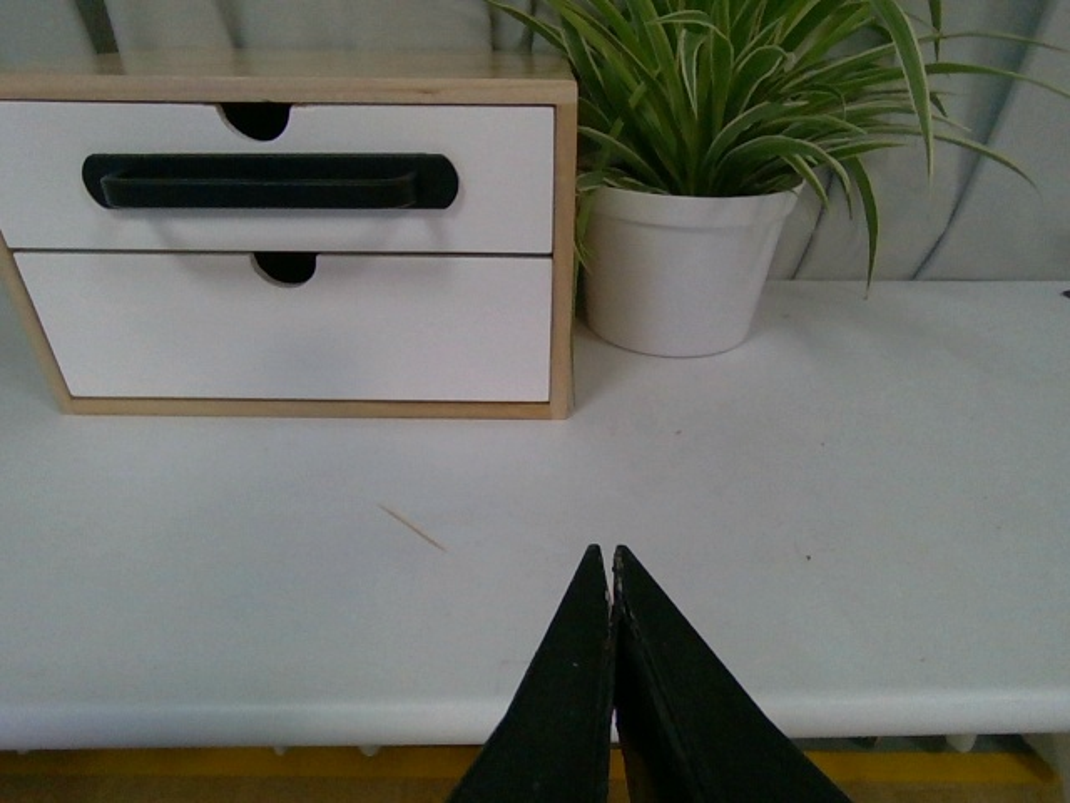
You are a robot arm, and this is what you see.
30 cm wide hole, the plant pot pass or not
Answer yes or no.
Yes.
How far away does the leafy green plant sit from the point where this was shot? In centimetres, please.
44.6 cm.
